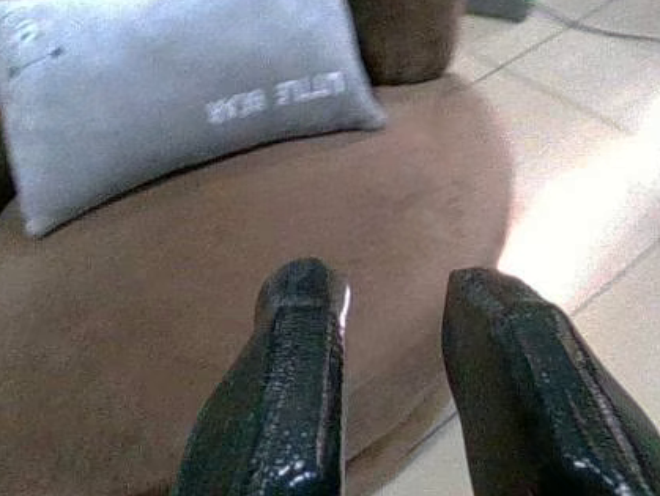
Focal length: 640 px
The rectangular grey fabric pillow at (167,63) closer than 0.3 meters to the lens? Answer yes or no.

no

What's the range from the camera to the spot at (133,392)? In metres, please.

0.54

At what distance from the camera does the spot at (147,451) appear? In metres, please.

0.52

